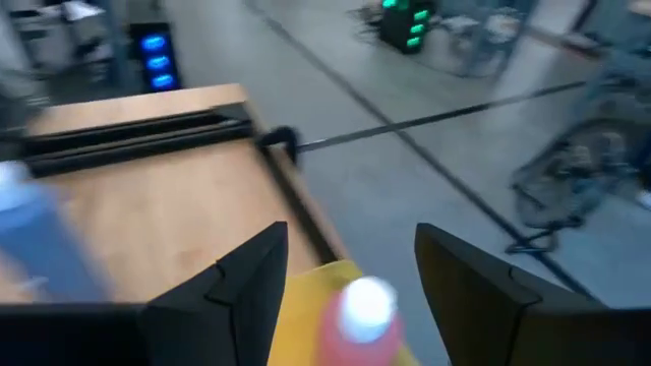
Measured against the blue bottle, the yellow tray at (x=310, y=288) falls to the right in the image.
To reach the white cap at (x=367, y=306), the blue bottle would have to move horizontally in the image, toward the right.
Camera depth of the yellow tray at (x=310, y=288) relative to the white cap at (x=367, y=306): farther.
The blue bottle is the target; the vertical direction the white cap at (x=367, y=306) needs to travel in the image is up.
